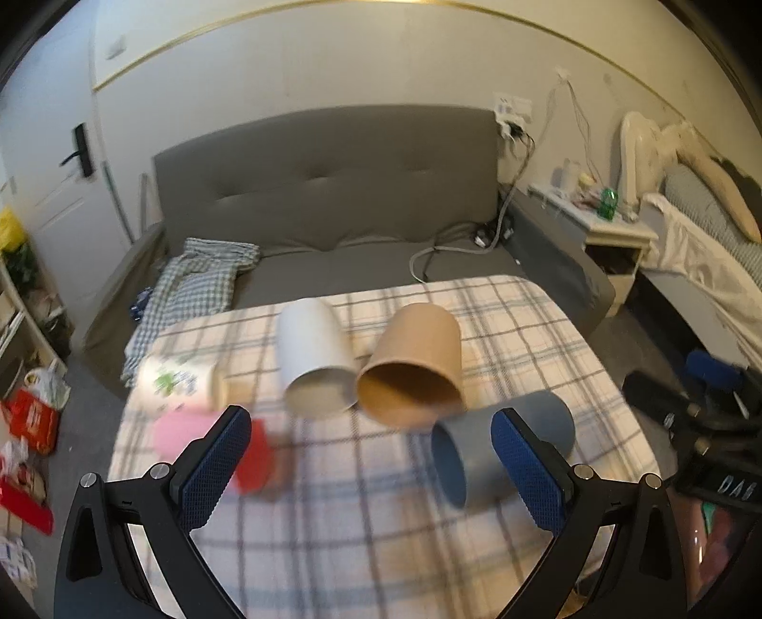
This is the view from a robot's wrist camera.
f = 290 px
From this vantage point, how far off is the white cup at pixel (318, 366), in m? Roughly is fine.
0.22 m
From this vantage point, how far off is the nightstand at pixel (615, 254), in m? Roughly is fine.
0.96 m
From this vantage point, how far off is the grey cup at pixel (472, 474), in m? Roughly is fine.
0.15 m
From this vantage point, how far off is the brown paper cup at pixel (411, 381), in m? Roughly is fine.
0.28 m
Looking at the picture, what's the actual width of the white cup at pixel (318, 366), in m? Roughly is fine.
0.06 m
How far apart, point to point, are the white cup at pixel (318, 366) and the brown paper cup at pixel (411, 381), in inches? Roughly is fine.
4 in
